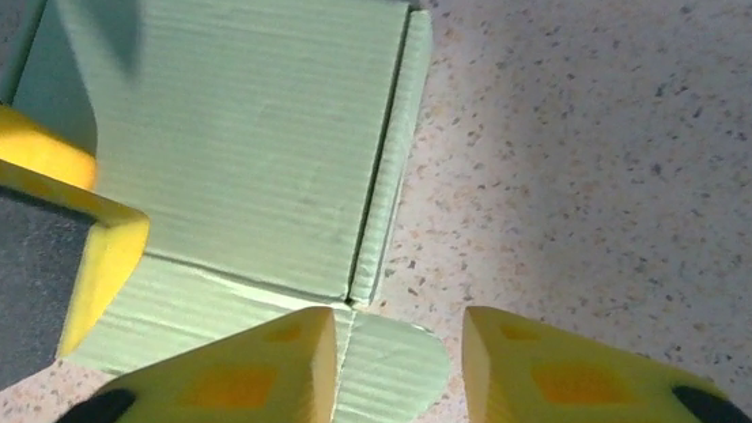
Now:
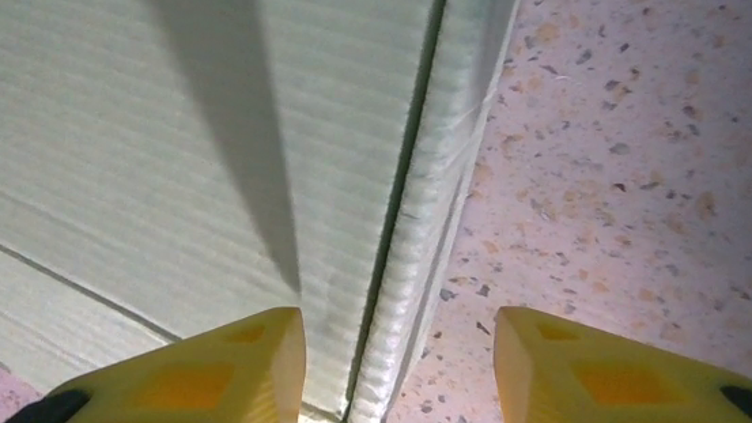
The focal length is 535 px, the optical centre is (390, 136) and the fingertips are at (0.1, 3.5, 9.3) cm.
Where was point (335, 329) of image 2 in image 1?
[343, 238]
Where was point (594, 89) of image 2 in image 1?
[463, 136]
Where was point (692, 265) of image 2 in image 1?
[524, 226]
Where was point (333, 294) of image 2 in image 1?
[342, 216]
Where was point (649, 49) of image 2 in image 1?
[485, 115]
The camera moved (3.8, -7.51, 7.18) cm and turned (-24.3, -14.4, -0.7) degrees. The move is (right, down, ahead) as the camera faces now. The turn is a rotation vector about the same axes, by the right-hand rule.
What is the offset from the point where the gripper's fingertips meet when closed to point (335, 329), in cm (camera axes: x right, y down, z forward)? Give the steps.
In image 1: (343, 238)
Lens distortion: small
Corrected for the turn = (343, 238) rotated by (24.3, 14.4, 0.7) degrees = (481, 6)
Parallax in y = 6 − 329 = -323 px
Pixels from centre = 6 − 136 = -130 px
Depth = (focal length × move down − pixels from centre × move ahead) ÷ parallax = (535 × (-7.51) − (-130) × 7.18) ÷ (-323) = (-4017.85 − (-933.4)) ÷ (-323) = -3084.45 ÷ (-323) = 9.5 cm
Right of the camera = (x − centre x) × depth ÷ focal length = (335 − 390) × 9.5 ÷ 535 = -1.0 cm
Down from the camera = (y − centre y) × depth ÷ focal length = (329 − 136) × 9.5 ÷ 535 = 3.4 cm
From the fingertips = (right, down, depth) − fingertips = (-1.0, 3.4, 9.5) − (0.1, 3.5, 9.3) = (-1.1, -0.1, 0.2) cm
Between the fingers? yes
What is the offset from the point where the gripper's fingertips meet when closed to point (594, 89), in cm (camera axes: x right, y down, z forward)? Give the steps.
In image 1: (463, 136)
Lens distortion: small
Corrected for the turn = (463, 136) rotated by (24.3, 14.4, 0.7) degrees = (627, -114)
Parallax in y = -114 − 89 = -203 px
Pixels from centre = -114 − 136 = -250 px
Depth = (focal length × move down − pixels from centre × move ahead) ÷ parallax = (535 × (-7.51) − (-250) × 7.18) ÷ (-203) = (-4017.85 − (-1795)) ÷ (-203) = -2222.85 ÷ (-203) = 10.9 cm
Right of the camera = (x − centre x) × depth ÷ focal length = (594 − 390) × 10.9 ÷ 535 = 4.2 cm
Down from the camera = (y − centre y) × depth ÷ focal length = (89 − 136) × 10.9 ÷ 535 = -1.0 cm
From the fingertips = (right, down, depth) − fingertips = (4.2, -1.0, 10.9) − (0.1, 3.5, 9.3) = (4.1, -4.5, 1.6) cm
Between the fingers? no
